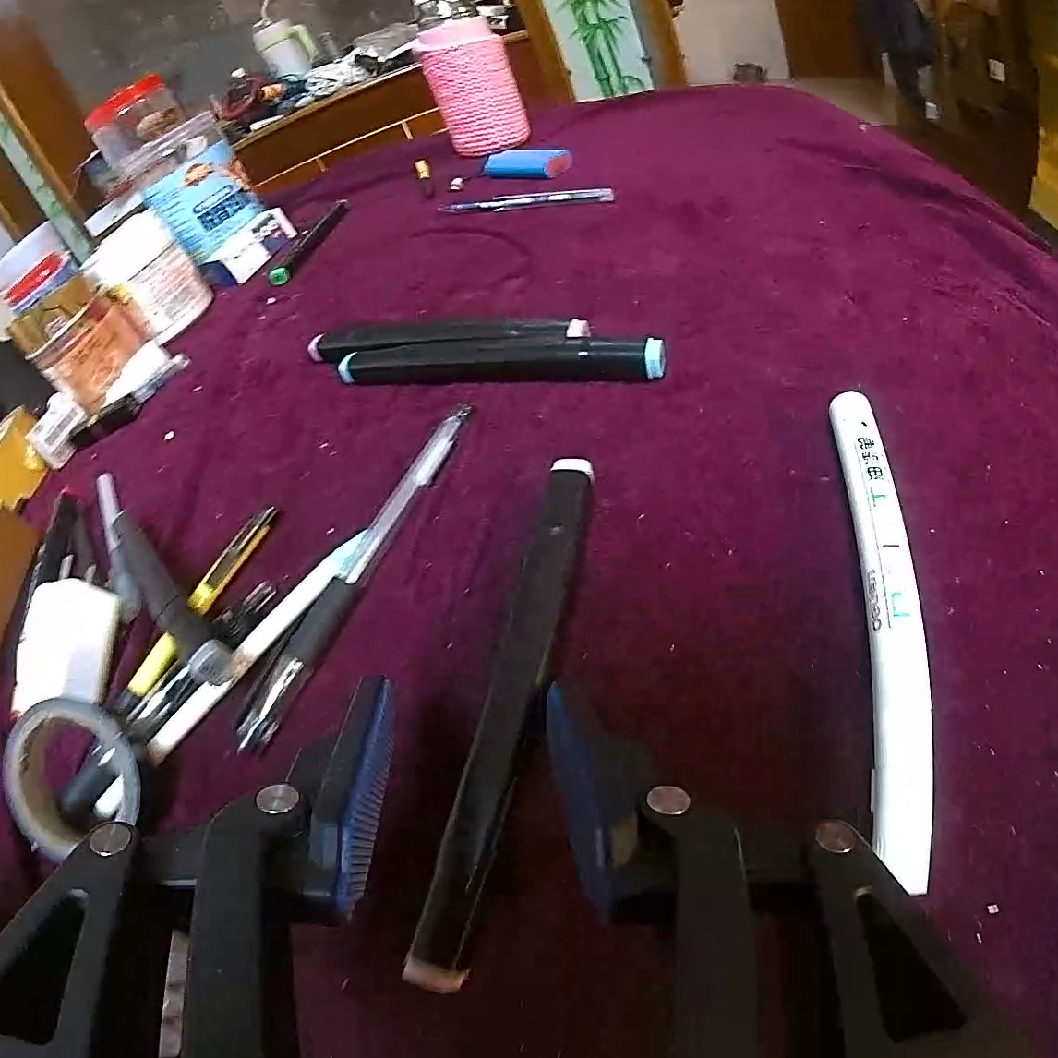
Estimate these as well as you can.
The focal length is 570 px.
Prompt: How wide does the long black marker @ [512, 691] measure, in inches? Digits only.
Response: 0.5

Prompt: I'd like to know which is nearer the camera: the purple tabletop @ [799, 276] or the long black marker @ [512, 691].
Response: long black marker

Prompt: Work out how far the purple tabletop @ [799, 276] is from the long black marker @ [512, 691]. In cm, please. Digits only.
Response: 22.5

